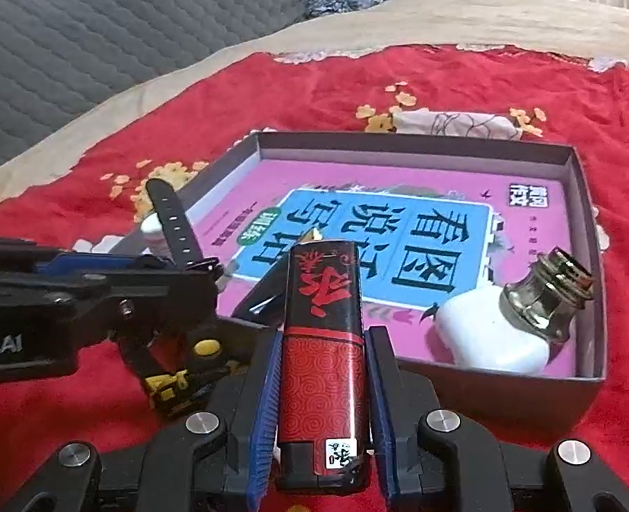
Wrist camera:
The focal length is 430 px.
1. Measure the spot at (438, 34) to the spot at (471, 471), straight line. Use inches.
~37.0 inches
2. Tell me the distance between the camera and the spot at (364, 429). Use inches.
3.8 inches.
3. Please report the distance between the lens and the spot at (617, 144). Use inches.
13.2 inches from the camera.
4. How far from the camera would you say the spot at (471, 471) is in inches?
Estimated at 2.6 inches.
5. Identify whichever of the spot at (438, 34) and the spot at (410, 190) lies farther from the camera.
Probably the spot at (438, 34).
